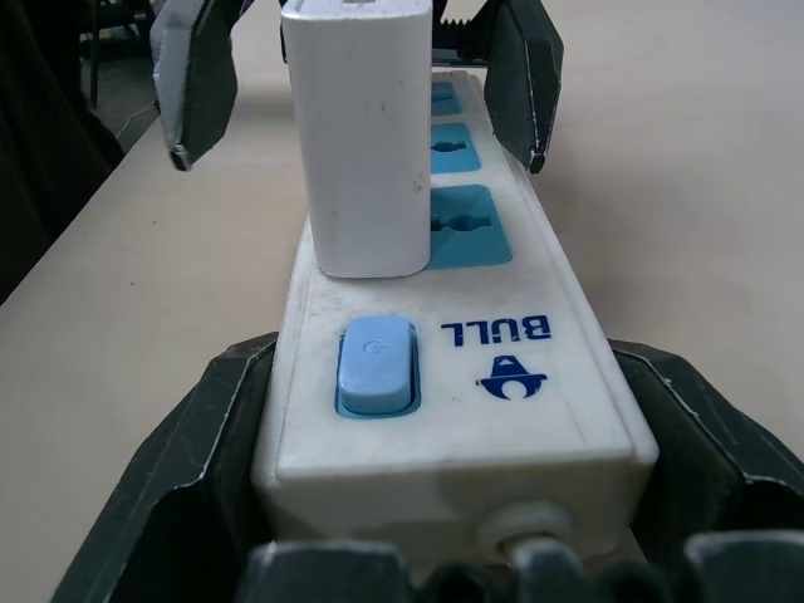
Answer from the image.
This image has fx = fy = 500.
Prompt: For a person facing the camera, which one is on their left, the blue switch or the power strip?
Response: The power strip.

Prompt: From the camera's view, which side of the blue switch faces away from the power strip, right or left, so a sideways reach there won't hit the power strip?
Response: Left.

